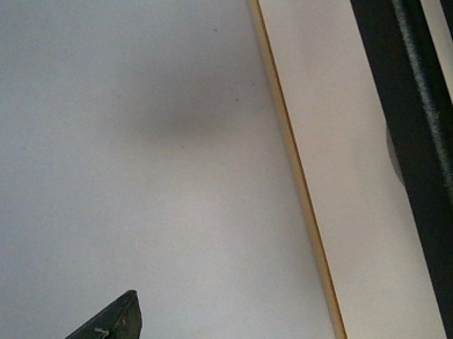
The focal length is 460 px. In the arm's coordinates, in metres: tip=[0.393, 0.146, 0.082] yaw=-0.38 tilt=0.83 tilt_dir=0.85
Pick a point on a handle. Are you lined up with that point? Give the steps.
Handle: pixel (423, 209)
Where the gripper would land if lowered straight down: (206, 310)
Gap right in the image ~ 0.011 m
Gap up in the image ~ 0.017 m
Image right, in the arm's axes = (cos(yaw), sin(yaw)) = (cos(-0.38), sin(-0.38)) = (0.929, -0.371)
Image up, in the arm's axes = (-sin(yaw), cos(yaw)) = (0.371, 0.929)
Move = gap right * image right + gap up * image up = 0.011 * (0.929, -0.371) + 0.017 * (0.371, 0.929) = (0.017, 0.012) m
Goal = tip + move = (0.393, 0.146) + (0.017, 0.012) = (0.410, 0.158) m
Length of the move = sqrt(0.017**2 + 0.012**2) = 0.021 m
Lined up (within 0.02 m)? 0.021 >= 0.02, so no
